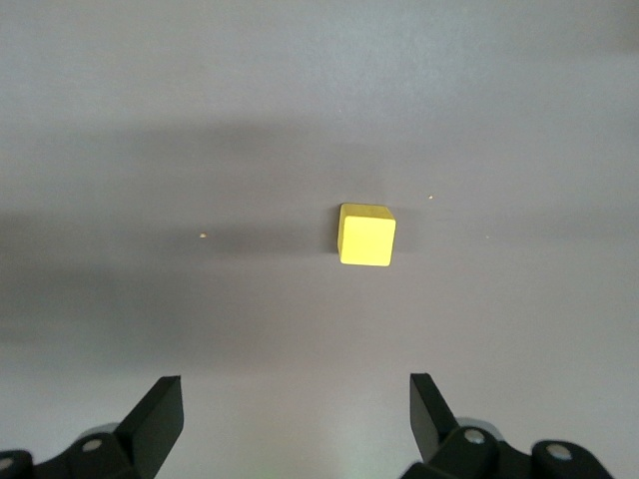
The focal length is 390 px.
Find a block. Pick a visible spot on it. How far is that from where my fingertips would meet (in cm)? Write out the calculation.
Where the fingertips would meet: at (296, 381), depth ≈ 16.4 cm
Block: at (366, 236), depth ≈ 38.0 cm
Forward = object depth - fingertip depth = 38.0 - 16.4 = 21.6 cm
Right of the fingertips ≈ 5.5 cm
Down from the fingertips ≈ -6.5 cm
Total distance = √(forward² + right² + down²) = √(21.6² + 5.5² + (-6.5)²) = 23.2 cm
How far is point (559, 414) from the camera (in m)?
0.527
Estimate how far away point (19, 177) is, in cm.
39.9
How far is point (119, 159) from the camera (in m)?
0.393
